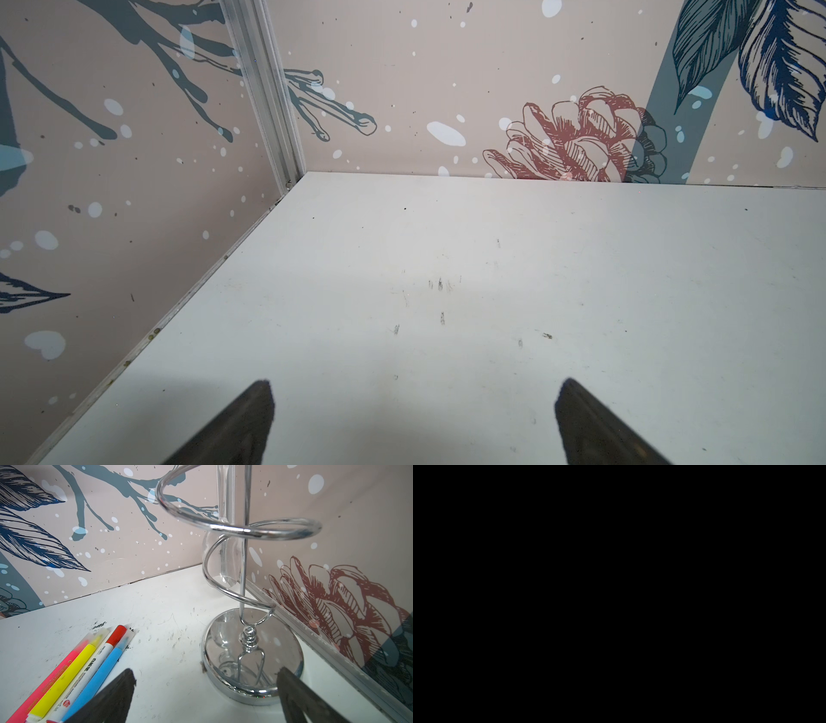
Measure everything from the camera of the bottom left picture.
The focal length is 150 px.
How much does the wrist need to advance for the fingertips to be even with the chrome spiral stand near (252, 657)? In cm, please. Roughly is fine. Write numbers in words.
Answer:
Eight centimetres.
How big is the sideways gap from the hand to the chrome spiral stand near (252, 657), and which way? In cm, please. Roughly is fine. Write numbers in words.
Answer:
Right by seven centimetres.
